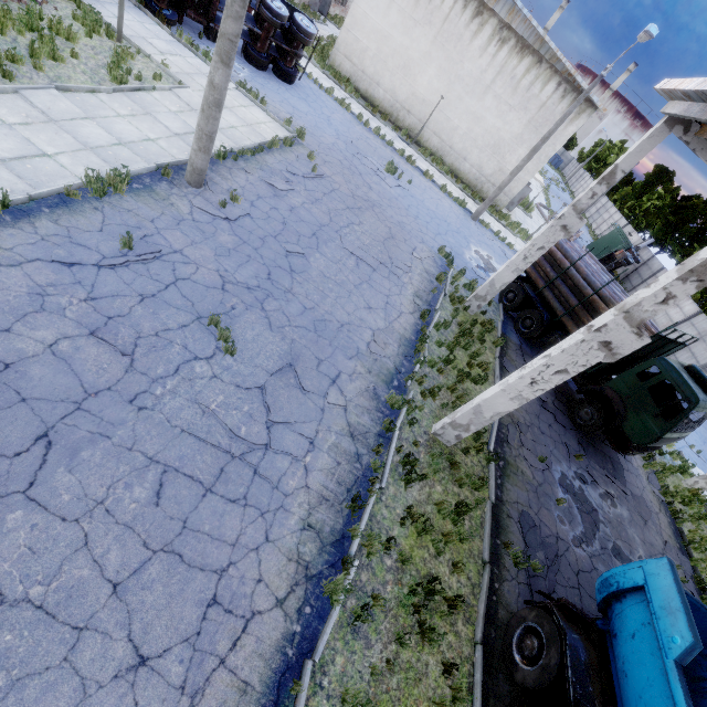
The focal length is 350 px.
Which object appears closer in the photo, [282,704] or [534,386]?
[282,704]

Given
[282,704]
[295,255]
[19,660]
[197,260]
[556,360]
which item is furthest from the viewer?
[295,255]

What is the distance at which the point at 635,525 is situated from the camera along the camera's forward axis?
1173 cm

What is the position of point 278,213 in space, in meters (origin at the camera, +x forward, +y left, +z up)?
(11.34, 2.39, 4.48)

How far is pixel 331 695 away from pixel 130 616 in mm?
2972

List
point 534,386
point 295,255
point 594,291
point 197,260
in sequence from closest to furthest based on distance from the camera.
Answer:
point 534,386 < point 197,260 < point 295,255 < point 594,291

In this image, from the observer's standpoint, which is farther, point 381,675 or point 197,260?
point 197,260

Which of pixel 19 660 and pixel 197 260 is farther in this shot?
pixel 197 260

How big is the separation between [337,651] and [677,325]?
3509cm

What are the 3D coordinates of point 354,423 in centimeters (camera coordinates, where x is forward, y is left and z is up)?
(801, -1, -159)

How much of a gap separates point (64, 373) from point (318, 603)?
17.7ft

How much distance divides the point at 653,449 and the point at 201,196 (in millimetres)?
17223

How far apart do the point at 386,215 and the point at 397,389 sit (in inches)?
372

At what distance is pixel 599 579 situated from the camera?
6.24m

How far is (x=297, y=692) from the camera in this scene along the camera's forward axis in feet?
15.7

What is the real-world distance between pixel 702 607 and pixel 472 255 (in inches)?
624

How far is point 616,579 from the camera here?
5832mm

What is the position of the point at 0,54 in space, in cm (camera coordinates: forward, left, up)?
(849, 848, 718)

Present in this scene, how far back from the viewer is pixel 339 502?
265 inches

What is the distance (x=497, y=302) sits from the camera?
1669 centimetres

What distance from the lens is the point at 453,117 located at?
24422 mm

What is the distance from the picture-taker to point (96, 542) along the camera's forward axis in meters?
4.63

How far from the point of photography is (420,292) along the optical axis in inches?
516
